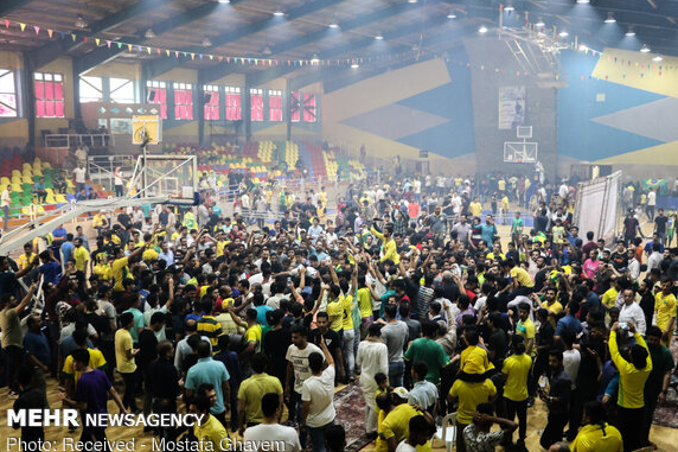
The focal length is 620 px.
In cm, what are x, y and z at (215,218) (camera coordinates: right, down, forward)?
(-332, -19, 1661)

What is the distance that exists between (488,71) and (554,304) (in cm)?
2688

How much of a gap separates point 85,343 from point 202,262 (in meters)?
4.10

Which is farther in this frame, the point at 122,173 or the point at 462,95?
the point at 462,95

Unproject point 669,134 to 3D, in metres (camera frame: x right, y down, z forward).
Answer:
(15.22, -4.21, 28.23)

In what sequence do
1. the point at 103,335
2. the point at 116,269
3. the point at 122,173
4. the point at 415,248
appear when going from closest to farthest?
the point at 103,335 < the point at 116,269 < the point at 415,248 < the point at 122,173

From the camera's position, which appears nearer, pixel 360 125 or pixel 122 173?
pixel 122 173

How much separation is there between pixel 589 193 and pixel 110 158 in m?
16.6

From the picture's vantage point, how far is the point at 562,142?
31.5 metres

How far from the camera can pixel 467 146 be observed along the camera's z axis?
115 feet

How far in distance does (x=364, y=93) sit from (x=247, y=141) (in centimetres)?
859

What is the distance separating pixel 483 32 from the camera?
98.0 ft

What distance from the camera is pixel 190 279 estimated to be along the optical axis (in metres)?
9.46

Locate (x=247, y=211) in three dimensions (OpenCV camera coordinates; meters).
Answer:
(-3.13, -0.48, 21.11)

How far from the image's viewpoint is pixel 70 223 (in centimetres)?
1800

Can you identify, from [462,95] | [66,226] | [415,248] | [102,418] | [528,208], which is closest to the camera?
[102,418]

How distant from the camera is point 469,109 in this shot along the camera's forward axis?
34.5 metres

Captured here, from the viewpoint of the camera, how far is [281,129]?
120 feet

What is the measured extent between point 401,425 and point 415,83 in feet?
108

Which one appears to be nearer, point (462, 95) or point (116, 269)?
point (116, 269)

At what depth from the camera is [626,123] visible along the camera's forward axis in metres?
29.5

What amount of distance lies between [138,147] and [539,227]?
17065 millimetres

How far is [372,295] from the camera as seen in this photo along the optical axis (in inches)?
336
